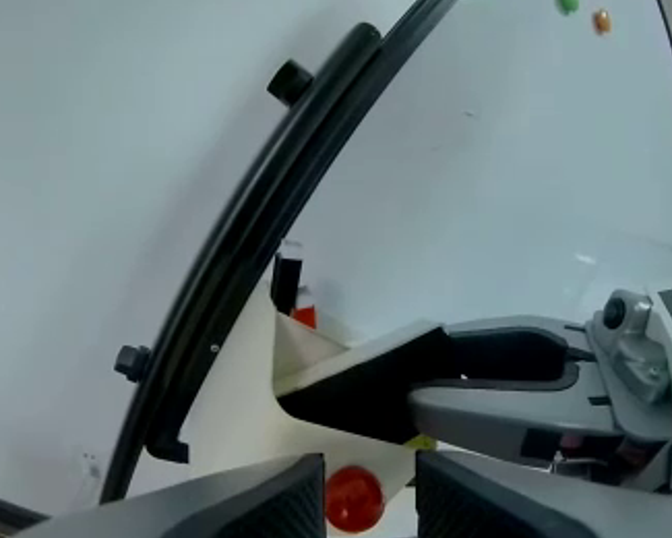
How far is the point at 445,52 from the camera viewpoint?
0.655 ft

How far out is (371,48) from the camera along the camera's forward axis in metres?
0.172

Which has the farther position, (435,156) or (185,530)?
(435,156)

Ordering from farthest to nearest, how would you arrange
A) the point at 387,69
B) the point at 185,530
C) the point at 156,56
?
the point at 387,69, the point at 156,56, the point at 185,530

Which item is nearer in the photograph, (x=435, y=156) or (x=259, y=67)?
(x=259, y=67)

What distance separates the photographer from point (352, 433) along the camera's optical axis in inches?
5.05

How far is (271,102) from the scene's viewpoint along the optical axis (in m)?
0.178

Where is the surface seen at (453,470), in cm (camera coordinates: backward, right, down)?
(-7.4, 3.3, 5.7)

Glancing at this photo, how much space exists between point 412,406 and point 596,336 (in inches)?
4.53

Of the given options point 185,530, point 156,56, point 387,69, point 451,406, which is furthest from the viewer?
point 387,69

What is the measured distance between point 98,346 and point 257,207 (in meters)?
0.140

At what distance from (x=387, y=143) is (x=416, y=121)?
1.13 inches

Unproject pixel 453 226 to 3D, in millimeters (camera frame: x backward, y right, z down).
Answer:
(-243, 95, -36)

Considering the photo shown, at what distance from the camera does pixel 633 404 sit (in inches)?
3.69

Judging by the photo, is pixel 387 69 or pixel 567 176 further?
pixel 567 176

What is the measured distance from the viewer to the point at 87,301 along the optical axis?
17.0 cm

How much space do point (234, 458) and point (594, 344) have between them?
198mm

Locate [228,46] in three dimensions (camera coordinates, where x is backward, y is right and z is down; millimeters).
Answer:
(-161, -63, -129)

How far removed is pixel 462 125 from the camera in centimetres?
22.1

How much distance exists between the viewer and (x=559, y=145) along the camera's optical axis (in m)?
0.267

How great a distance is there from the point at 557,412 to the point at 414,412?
66 mm

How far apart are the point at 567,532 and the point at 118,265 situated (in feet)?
0.750

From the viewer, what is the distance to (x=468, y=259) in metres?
0.258
